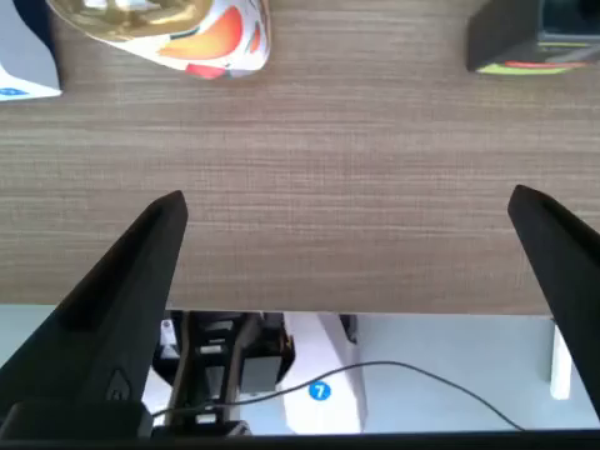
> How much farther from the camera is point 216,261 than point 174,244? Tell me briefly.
Estimated 18.4 cm.
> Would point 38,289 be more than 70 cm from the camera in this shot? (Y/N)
N
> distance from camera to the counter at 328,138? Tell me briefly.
Somewhere near 27.4 cm.
